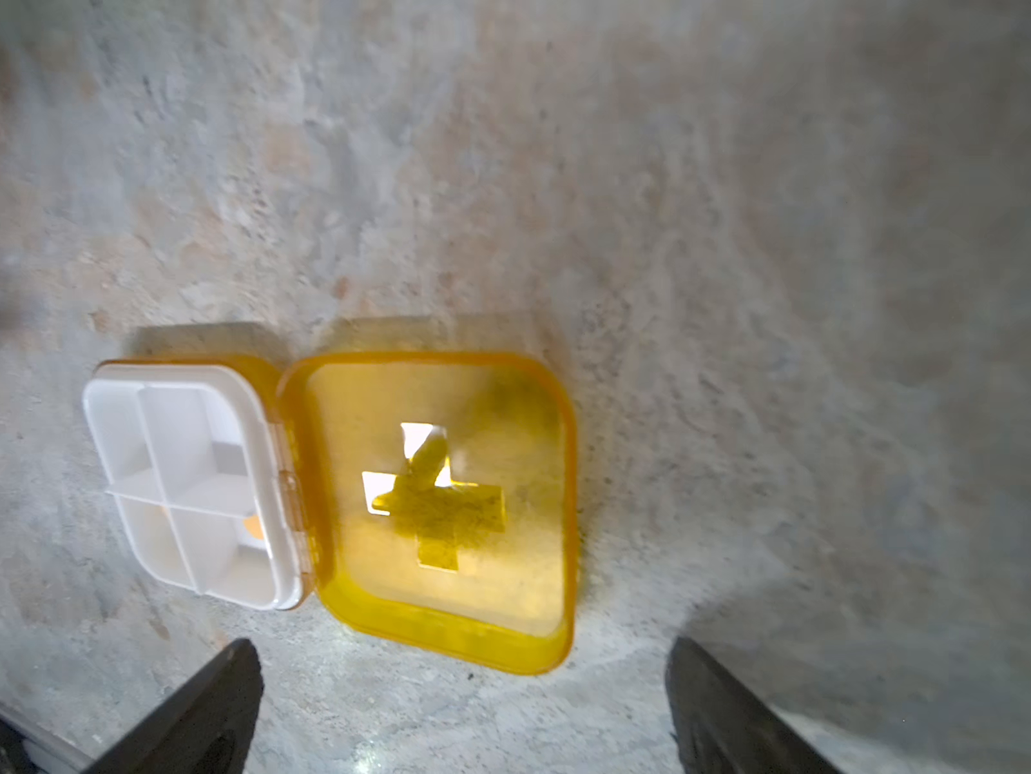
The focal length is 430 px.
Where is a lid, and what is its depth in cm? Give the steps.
Pixel: (433, 444)
Endpoints: (424, 353), (431, 649)
Span in the image = √((431 - 424)² + (649 - 353)²) = 296 px
True span ≈ 7.8 cm
Depth = focal length × true span / span in the image = 430 × 7.8 / 296 = 11.3 cm
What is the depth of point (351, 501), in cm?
12.2
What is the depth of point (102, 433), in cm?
13.6
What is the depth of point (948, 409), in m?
0.068
